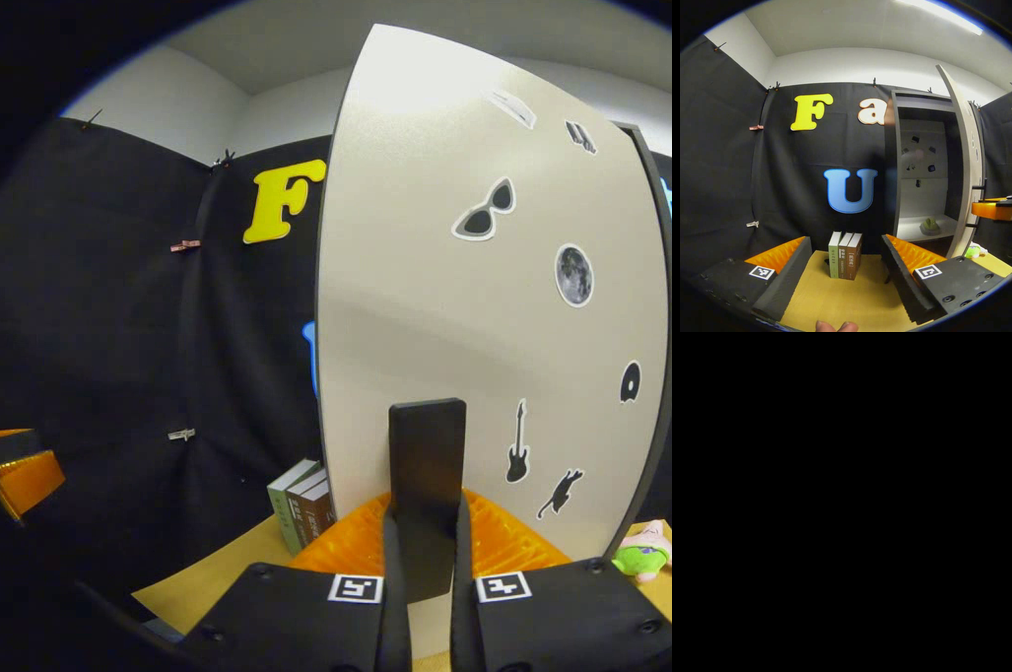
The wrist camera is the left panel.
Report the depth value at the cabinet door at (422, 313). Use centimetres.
~12.3 centimetres
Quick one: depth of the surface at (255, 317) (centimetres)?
~79.8 centimetres
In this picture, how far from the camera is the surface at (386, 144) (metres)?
~0.118 metres
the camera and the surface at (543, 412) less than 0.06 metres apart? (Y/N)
N
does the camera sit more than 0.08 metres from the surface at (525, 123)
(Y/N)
Y
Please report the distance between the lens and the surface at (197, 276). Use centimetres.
~87.1 centimetres
